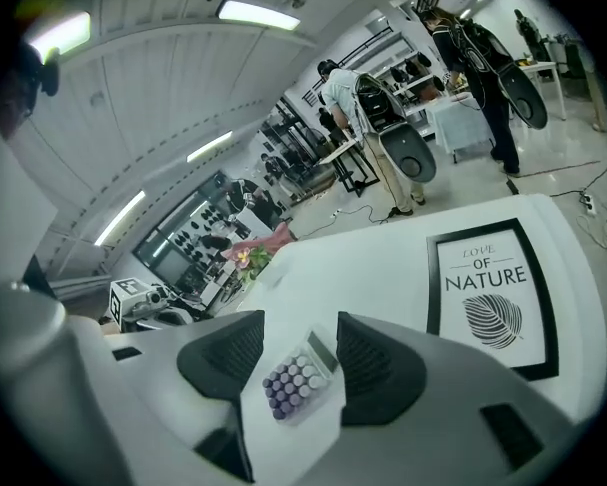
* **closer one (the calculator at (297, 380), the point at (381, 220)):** calculator at (297, 380)
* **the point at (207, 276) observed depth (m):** 3.64
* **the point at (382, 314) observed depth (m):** 0.20
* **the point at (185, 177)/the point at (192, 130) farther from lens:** point at (185, 177)
